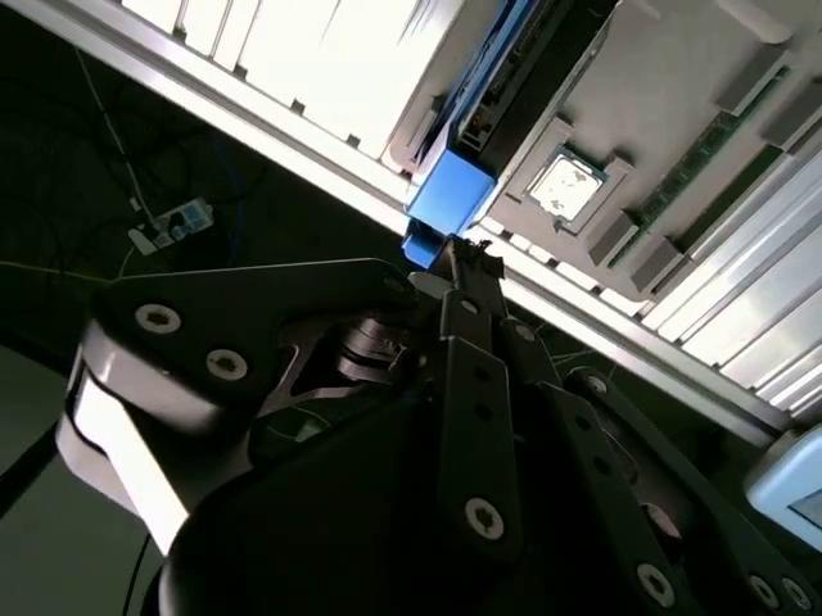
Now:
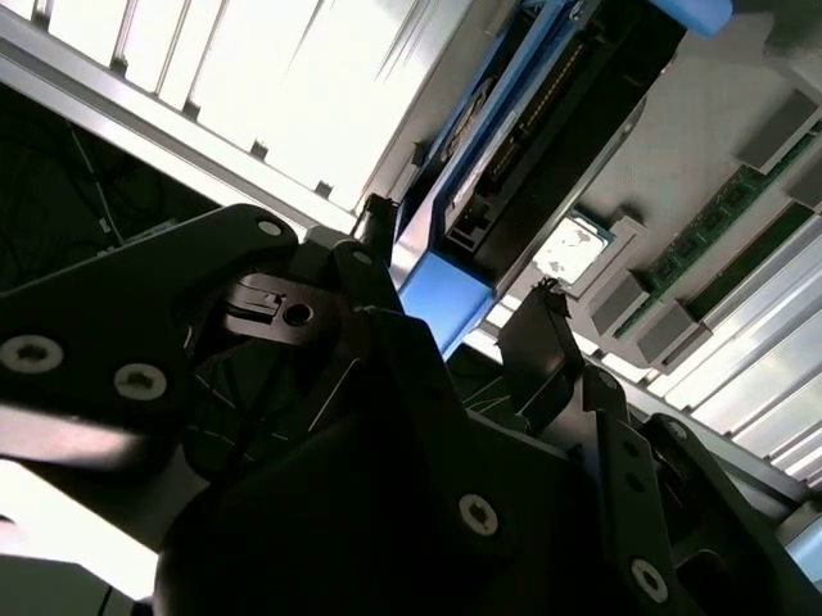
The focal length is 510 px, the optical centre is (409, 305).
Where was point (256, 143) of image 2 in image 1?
[295, 100]
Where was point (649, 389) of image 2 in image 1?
[643, 322]
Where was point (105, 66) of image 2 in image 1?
[168, 33]
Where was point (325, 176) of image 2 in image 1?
[354, 131]
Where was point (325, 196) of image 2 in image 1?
[355, 147]
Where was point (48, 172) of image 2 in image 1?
[82, 153]
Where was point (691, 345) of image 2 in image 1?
[678, 275]
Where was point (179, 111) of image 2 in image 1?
[230, 71]
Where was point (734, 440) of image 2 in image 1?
[721, 372]
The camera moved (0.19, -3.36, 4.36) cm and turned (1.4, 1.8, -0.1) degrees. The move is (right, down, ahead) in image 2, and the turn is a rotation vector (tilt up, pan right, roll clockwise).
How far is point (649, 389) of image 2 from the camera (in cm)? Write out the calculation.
Same point in image 1: (643, 322)
Lens distortion: small
Corrected for the turn = (643, 322) rotated by (-1.4, -1.8, 0.1) degrees = (624, 335)
Parallax in y = 335 - 389 = -54 px
Pixels from centre = 335 - 305 = 30 px
Depth = (focal length × move down - pixels from centre × move ahead) / parallax = (510 × (-3.36) - 30 × 4.36) / (-54) = (-1713.6 - 130.8) / (-54) = -1844.4 / (-54) = 34.2 cm
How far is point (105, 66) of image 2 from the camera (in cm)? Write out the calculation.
Same point in image 1: (168, 33)
Lens distortion: small
Corrected for the turn = (168, 33) rotated by (-1.4, -1.8, 0.1) degrees = (152, 44)
Parallax in x = 152 - 105 = 47 px
Pixels from centre = 152 - 409 = -257 px
Depth = (focal length × move right - pixels from centre × move ahead) / parallax = (510 × 0.19 - (-257) × 4.36) / 47 = (96.9 - (-1120.52)) / 47 = 1217.42 / 47 = 25.9 cm
